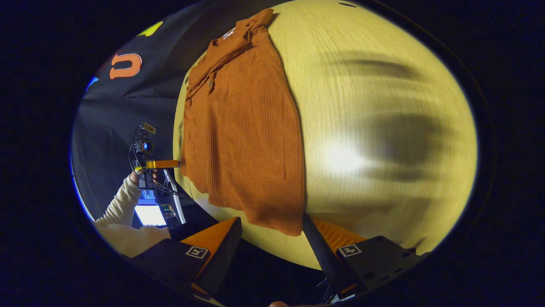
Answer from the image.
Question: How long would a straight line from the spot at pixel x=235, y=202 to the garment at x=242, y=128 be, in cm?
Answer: Around 14.3 centimetres.

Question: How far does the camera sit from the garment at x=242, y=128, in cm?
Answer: Around 19.7 centimetres.

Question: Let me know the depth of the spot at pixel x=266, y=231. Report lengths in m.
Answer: Around 0.200 metres.

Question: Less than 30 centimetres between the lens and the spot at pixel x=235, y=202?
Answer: Yep.

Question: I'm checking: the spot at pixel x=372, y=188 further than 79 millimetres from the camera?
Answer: Yep.

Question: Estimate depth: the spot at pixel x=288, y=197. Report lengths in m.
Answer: Around 0.154 metres.

